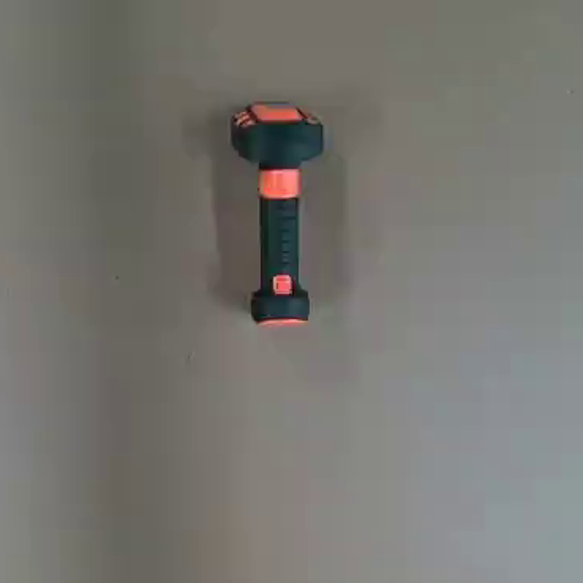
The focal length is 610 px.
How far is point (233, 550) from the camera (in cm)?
60.8
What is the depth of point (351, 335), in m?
0.572
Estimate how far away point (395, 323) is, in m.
0.570
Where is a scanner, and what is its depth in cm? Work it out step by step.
Location: (278, 210)
Edge pixels: (277, 103), (277, 324)
Size in the image = 324 - 103 = 221 px
Real size: about 17.8 cm
Distance = focal length * real size / size in the image = 610 * 17.8 / 221 = 49.1 cm
